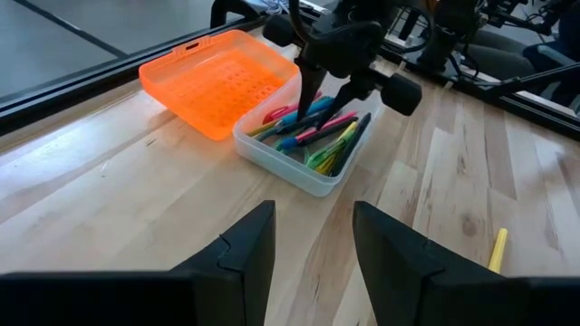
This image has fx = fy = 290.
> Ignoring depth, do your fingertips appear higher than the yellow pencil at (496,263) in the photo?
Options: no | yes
yes
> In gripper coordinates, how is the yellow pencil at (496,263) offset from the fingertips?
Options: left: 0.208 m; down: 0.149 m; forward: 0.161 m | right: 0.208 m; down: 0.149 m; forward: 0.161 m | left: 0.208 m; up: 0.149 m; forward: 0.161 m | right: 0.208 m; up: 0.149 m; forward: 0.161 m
right: 0.208 m; down: 0.149 m; forward: 0.161 m
